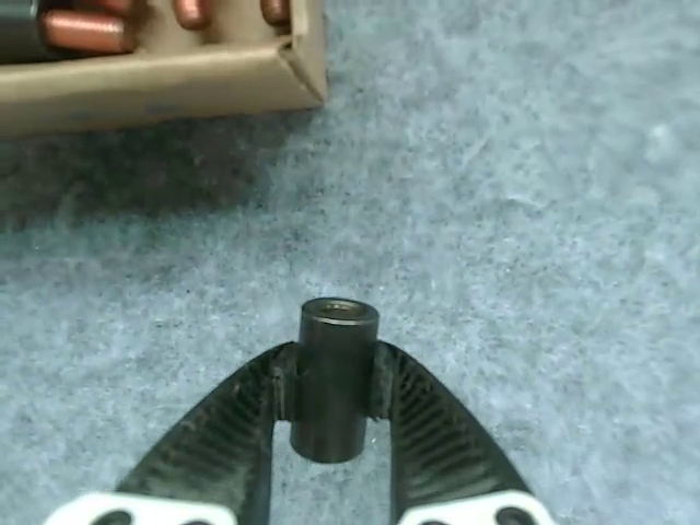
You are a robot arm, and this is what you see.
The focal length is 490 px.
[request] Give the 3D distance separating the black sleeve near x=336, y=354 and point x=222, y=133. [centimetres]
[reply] 7.9 centimetres
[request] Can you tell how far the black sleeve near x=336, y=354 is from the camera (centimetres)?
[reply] 11.0 centimetres
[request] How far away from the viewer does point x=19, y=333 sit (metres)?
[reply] 0.164 metres
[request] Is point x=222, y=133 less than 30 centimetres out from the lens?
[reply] yes
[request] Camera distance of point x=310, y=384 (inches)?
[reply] 4.4 inches
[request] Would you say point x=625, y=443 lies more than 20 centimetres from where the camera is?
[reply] no
